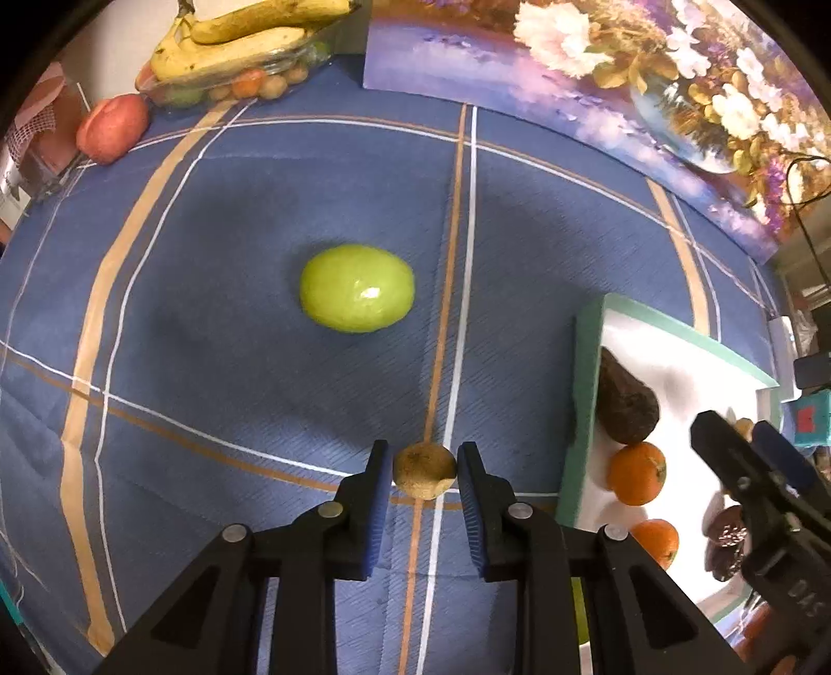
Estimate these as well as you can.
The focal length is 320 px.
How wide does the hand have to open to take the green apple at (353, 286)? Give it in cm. About 4.8 cm.
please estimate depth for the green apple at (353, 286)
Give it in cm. About 12.3 cm.
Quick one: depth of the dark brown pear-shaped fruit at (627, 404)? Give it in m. About 0.132 m.
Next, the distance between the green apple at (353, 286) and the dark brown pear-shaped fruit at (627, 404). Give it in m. About 0.138 m.
